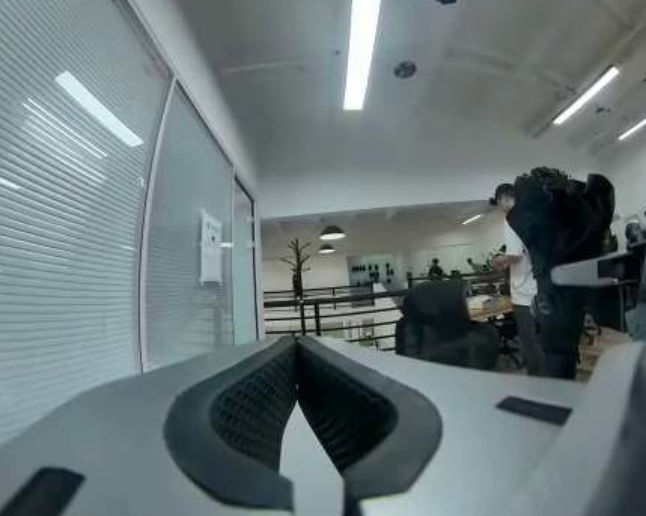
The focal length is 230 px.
Which one is closer to the lens, the spot at pixel 202,83 or the spot at pixel 265,137, in this image?
[1] the spot at pixel 202,83
[2] the spot at pixel 265,137
-> 1
How far is it from the spot at pixel 134,351 over to the spot at pixel 410,166?
[1] 217.7 centimetres
[2] 800.0 centimetres
[3] 518.5 centimetres
[4] 336.0 centimetres
-> 4
what depth is the spot at pixel 134,351 at
[1] 64.8 centimetres
[2] 16.4 centimetres
[3] 32.6 centimetres
-> 1
The spot at pixel 196,27 and the spot at pixel 410,166: which of them is farther from the lens?
[1] the spot at pixel 410,166
[2] the spot at pixel 196,27
-> 1
Quick one: the spot at pixel 380,60 or the spot at pixel 172,339, which is farther out from the camera?
[1] the spot at pixel 172,339
[2] the spot at pixel 380,60
-> 2
